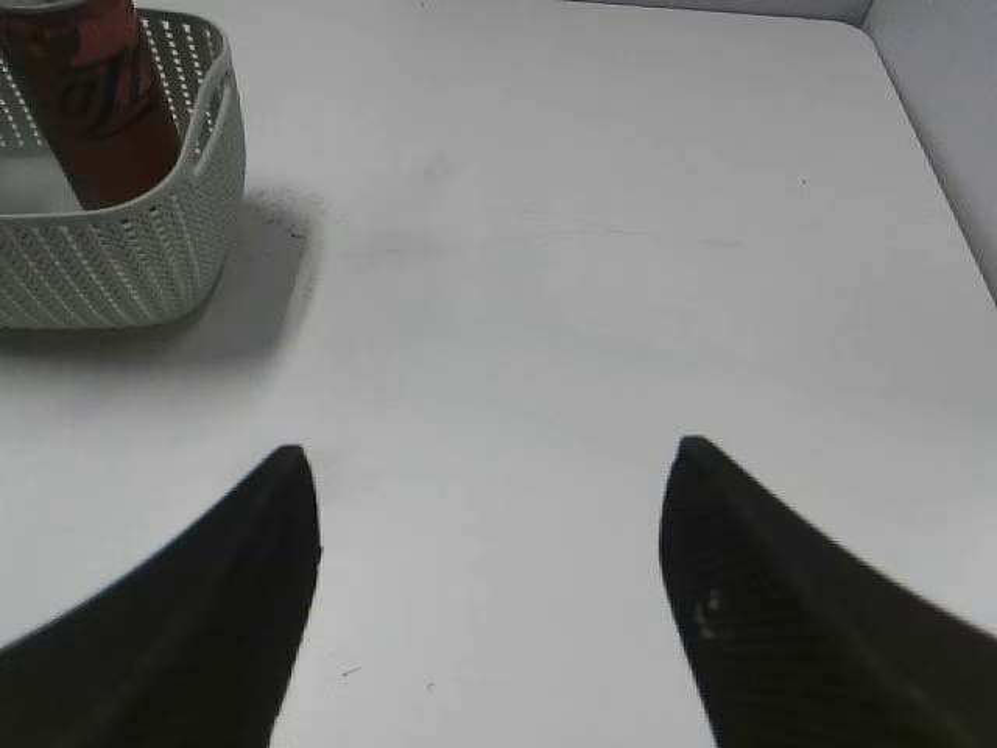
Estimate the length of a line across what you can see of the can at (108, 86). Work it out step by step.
Physical size ~ 5.3 cm
Edges: (32, 113), (157, 70)
Size in the image = sqrt((157 - 32)**2 + (113 - 70)**2) = 132 px
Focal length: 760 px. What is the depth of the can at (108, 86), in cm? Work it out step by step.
Distance from the camera = focal length * physical size / size in the image = 760 * 5.3 / 132 = 30.5 cm
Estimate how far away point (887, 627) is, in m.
0.071
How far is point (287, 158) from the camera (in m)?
0.484
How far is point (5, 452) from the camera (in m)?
0.346
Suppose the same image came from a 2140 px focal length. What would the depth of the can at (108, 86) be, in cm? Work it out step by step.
Distance from the camera = focal length * physical size / size in the image = 2140 * 5.3 / 132 = 85.9 cm
